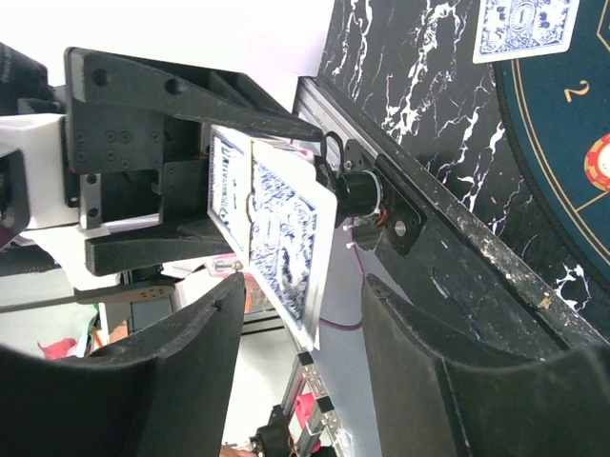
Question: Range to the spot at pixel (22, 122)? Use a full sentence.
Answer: The spot at pixel (22, 122) sits 0.18 metres from the camera.

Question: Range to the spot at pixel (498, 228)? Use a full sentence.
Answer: The spot at pixel (498, 228) sits 0.36 metres from the camera.

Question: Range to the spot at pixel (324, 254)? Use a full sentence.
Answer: The spot at pixel (324, 254) sits 0.13 metres from the camera.

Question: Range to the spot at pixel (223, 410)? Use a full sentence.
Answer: The spot at pixel (223, 410) sits 0.11 metres from the camera.

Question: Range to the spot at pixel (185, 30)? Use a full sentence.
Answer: The spot at pixel (185, 30) sits 0.58 metres from the camera.

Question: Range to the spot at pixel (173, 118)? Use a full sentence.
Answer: The spot at pixel (173, 118) sits 0.22 metres from the camera.

